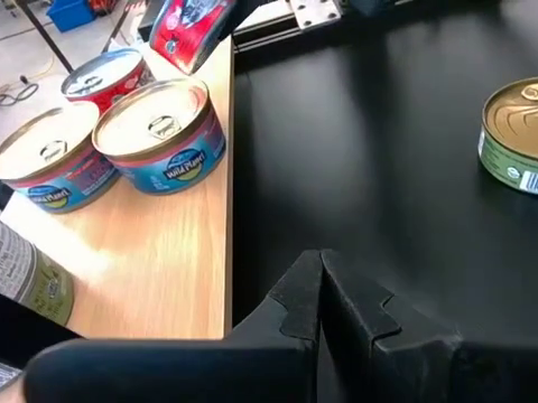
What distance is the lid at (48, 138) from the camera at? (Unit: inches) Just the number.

10.2

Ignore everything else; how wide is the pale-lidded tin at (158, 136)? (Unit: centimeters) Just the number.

7.4

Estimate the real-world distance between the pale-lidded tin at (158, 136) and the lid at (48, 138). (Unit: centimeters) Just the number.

10.0

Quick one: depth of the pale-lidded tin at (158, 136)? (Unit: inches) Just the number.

8.8

